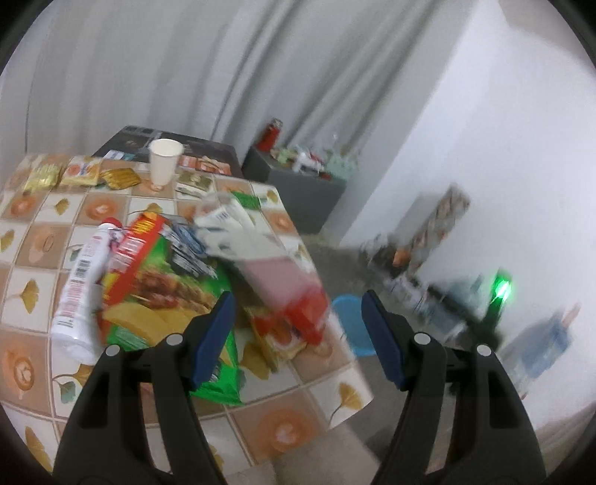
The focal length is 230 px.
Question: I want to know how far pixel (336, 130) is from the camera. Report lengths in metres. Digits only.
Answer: 1.424

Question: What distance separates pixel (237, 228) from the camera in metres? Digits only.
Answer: 0.357

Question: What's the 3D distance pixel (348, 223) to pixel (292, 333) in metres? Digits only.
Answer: 1.307

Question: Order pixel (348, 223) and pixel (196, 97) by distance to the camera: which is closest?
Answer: pixel (196, 97)

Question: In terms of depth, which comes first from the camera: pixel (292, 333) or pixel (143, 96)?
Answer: pixel (292, 333)

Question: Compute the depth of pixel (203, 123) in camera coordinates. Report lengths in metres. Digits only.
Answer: 0.906

